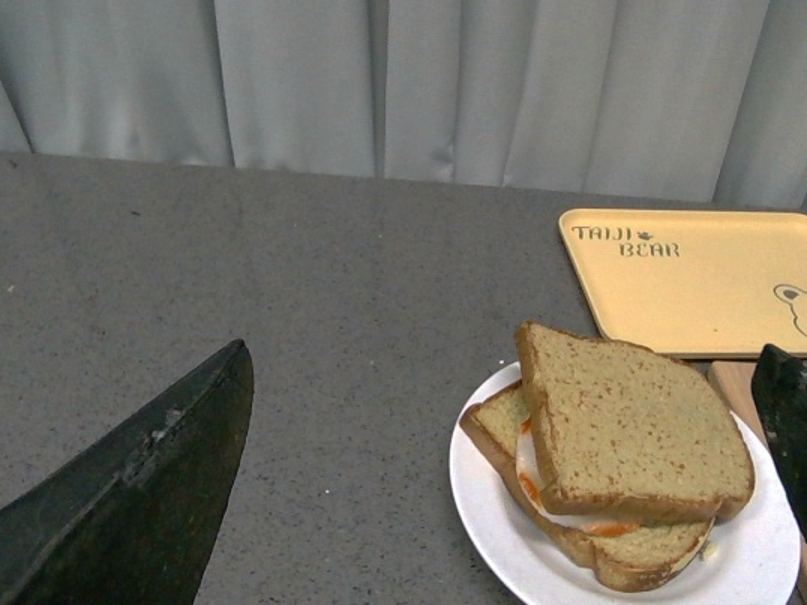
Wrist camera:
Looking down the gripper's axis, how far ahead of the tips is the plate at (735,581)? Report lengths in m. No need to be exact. Looks like 0.11m.
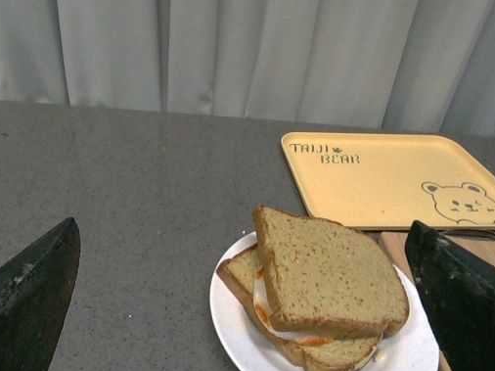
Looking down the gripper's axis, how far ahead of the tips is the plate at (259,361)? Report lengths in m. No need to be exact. Looks like 0.11m.
